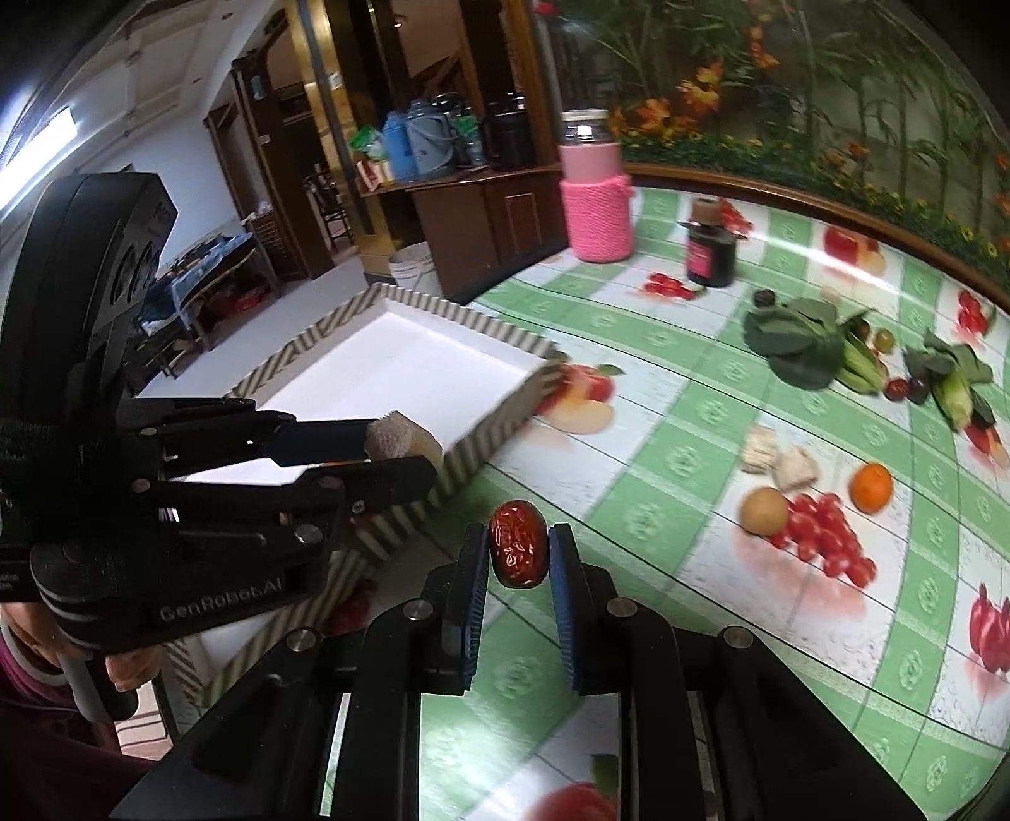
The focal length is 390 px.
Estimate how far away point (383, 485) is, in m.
0.13
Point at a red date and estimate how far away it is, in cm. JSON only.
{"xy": [518, 551], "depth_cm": 11.4}
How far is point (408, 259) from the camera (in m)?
1.79
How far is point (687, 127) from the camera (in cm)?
82.0
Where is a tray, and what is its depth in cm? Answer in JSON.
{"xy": [404, 373], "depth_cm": 31.3}
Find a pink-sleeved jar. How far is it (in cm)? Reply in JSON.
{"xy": [597, 203], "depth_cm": 36.4}
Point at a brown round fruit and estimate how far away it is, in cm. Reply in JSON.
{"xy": [764, 510], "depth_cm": 16.5}
